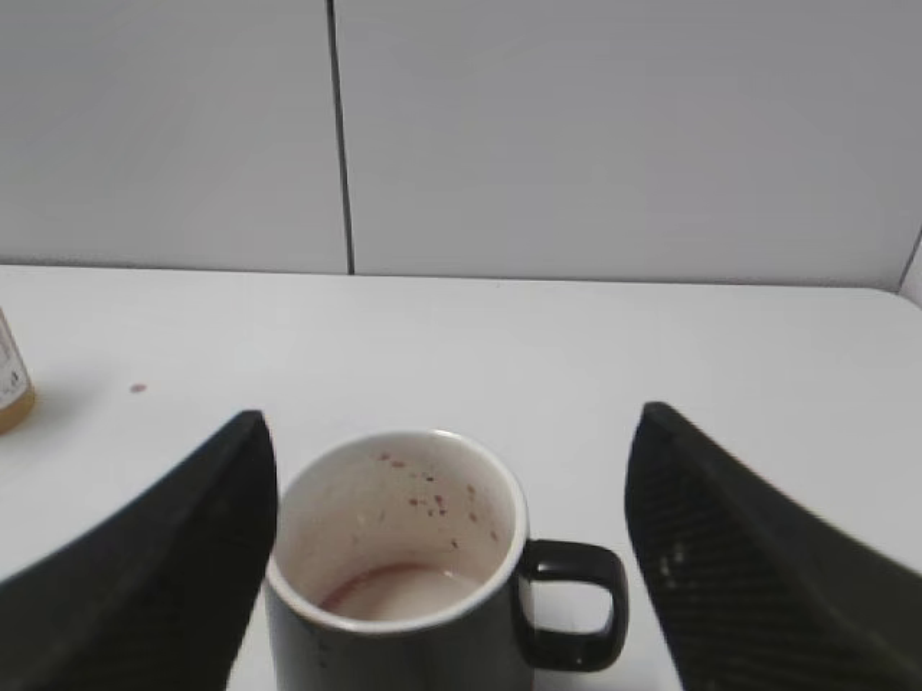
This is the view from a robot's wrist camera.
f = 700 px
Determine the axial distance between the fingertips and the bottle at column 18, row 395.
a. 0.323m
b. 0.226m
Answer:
b. 0.226m
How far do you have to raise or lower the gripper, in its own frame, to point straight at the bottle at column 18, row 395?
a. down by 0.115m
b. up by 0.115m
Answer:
a. down by 0.115m
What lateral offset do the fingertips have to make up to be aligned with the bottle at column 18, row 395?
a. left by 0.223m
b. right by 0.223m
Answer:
a. left by 0.223m
